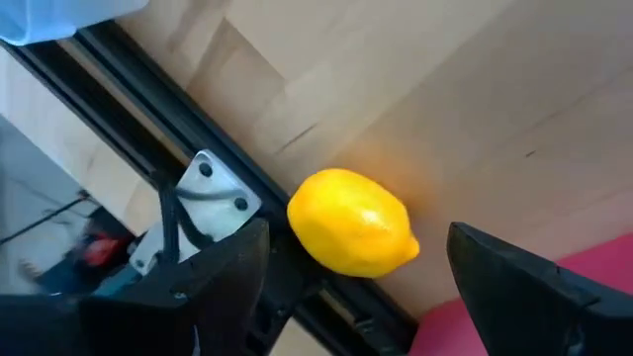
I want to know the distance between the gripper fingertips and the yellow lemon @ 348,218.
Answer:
It's 4.4 cm.
